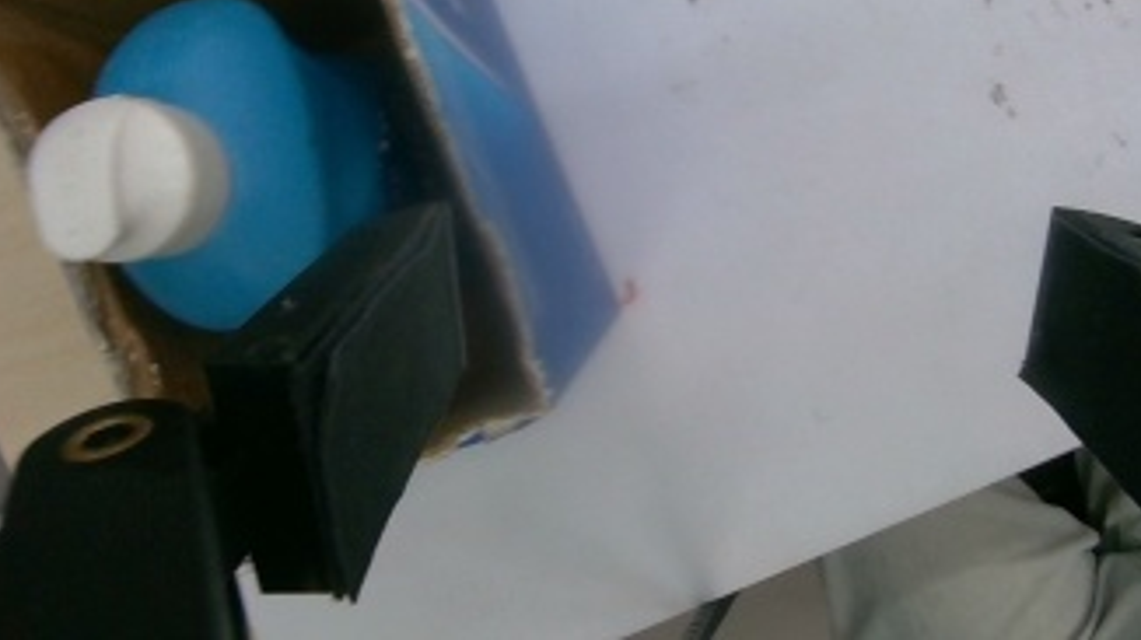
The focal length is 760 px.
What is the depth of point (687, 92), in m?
0.339
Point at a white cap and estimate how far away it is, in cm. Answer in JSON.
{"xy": [120, 173], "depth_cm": 14.0}
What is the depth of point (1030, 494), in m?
0.520
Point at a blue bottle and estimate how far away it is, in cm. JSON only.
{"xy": [260, 162], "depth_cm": 16.9}
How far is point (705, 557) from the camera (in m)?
0.344
